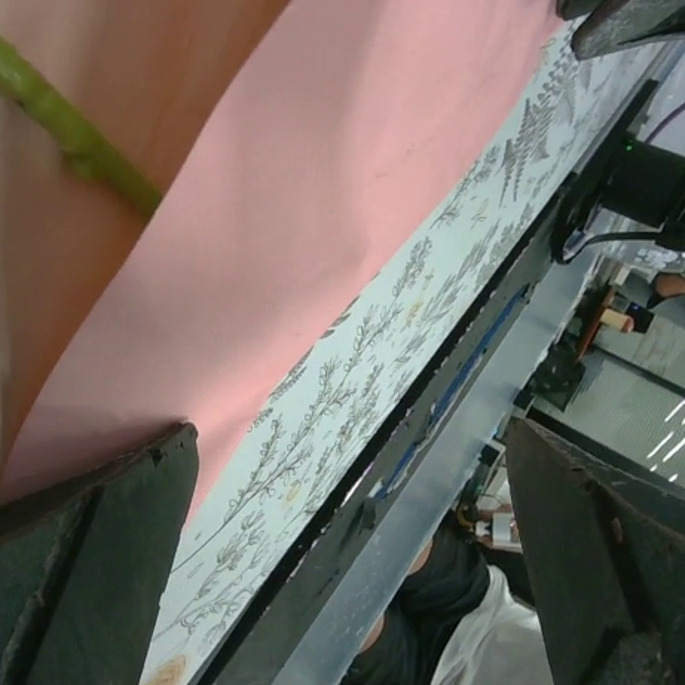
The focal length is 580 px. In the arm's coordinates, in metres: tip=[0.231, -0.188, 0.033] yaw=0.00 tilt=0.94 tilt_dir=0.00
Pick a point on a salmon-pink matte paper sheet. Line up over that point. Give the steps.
Salmon-pink matte paper sheet: pixel (364, 104)
Where the gripper would land: (245, 376)
Offset right in the picture ~ 0.053 m
Offset up in the picture ~ 0.057 m
Picture right, in the arm's axes = (cos(yaw), sin(yaw)) = (cos(0.00), sin(0.00)) = (1.000, 0.000)
Picture up, in the arm's axes = (-sin(yaw), cos(yaw)) = (0.000, 1.000)
Move = offset right * picture right + offset up * picture up = 0.053 * (1.000, 0.000) + 0.057 * (0.000, 1.000) = (0.053, 0.057) m
Goal = tip + move = (0.231, -0.188) + (0.053, 0.057) = (0.284, -0.131) m
Distance to move = sqrt(0.053**2 + 0.057**2) = 0.078 m
Lined up to begin with (within 0.02 m)? 0.078 >= 0.02, so no
